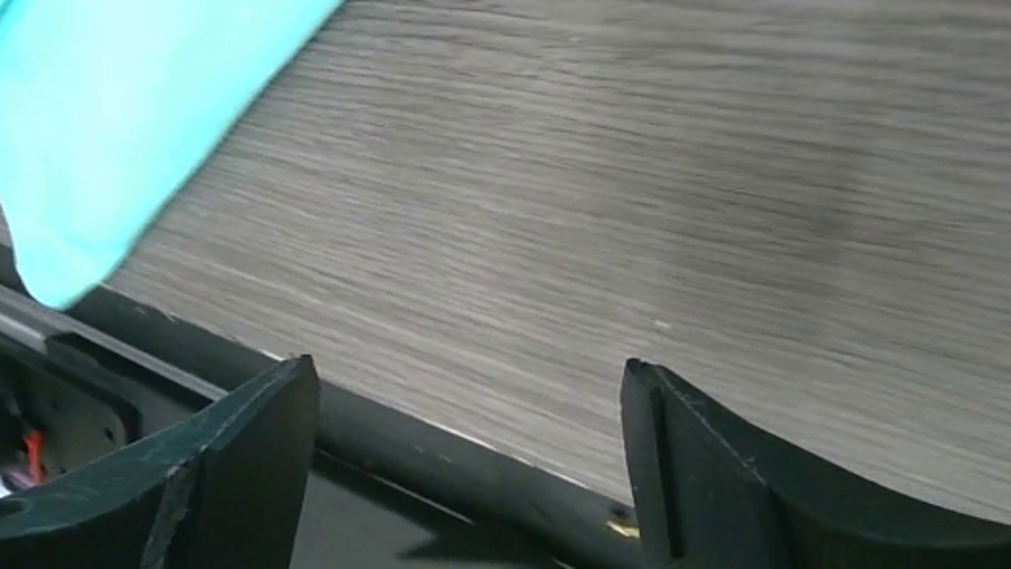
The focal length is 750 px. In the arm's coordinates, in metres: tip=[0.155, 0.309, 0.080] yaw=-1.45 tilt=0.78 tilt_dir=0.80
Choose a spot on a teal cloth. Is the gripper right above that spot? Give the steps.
Teal cloth: pixel (90, 0)
Where the gripper would land: (599, 308)
Error right in the image ≈ -0.193 m
Error up in the image ≈ 0.084 m
Image right, in the arm's axes = (cos(yaw), sin(yaw)) = (cos(-1.45), sin(-1.45)) = (0.121, -0.993)
Image up, in the arm's axes = (-sin(yaw), cos(yaw)) = (0.993, 0.121)
Move = error right × image right + error up × image up = -0.193 × (0.121, -0.993) + 0.084 × (0.993, 0.121) = (0.060, 0.202) m
Target = tip + move = (0.155, 0.309) + (0.060, 0.202) = (0.215, 0.511) m
Distance to move = √(0.060² + 0.202²) = 0.211 m
Lined up (within 0.02 m)? 0.211 ≥ 0.02, so no
